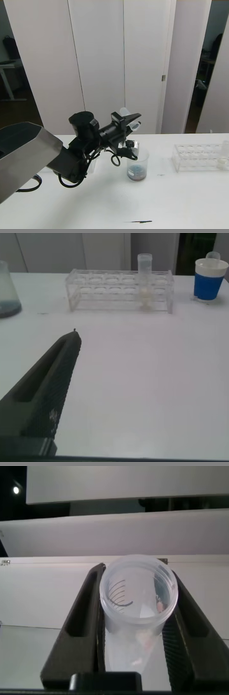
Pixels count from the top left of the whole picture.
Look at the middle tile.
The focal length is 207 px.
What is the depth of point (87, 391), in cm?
30.7
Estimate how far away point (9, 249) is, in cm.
128.4
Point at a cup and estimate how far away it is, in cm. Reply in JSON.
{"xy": [210, 279], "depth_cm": 48.6}
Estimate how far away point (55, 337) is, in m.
0.40
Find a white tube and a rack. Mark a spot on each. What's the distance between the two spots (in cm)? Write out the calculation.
White tube: at (144, 280), depth ≈ 46.3 cm
Rack: at (119, 290), depth ≈ 49.6 cm
Offset in the image plane ≈ 6.0 cm
Depth offset = 49.6 − 46.3 = 3.3 cm
Straight-line distance = √(offset in the image plane² + depth offset²) = √(6.0² + 3.3²) = 6.8 cm
